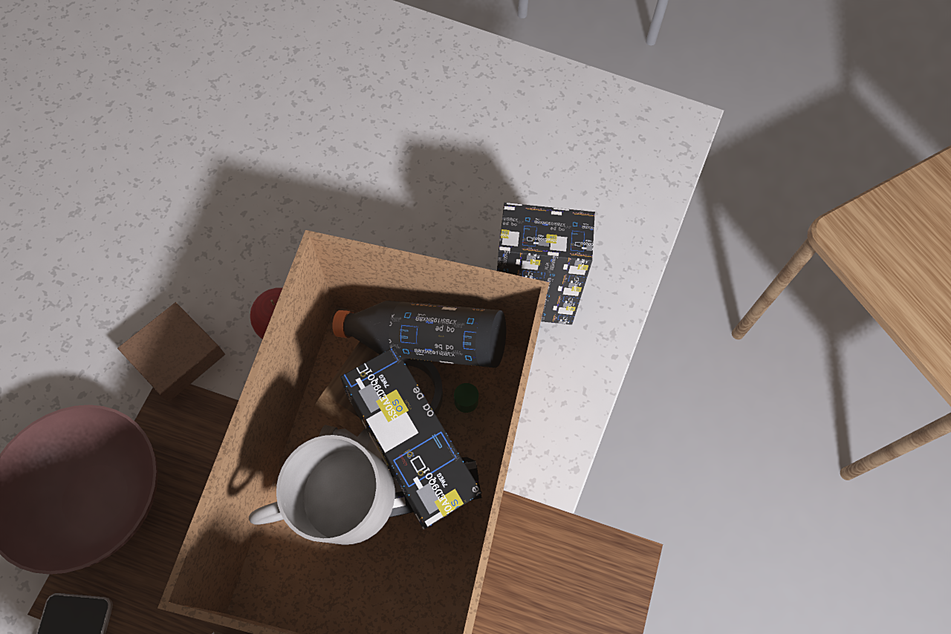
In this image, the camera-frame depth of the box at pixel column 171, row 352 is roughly 0.87 m.
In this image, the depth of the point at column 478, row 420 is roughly 0.87 m.
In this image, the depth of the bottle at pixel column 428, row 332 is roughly 0.77 m.
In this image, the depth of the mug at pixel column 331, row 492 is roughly 0.71 m.
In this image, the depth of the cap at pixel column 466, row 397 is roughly 0.85 m.
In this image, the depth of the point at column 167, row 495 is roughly 0.83 m.
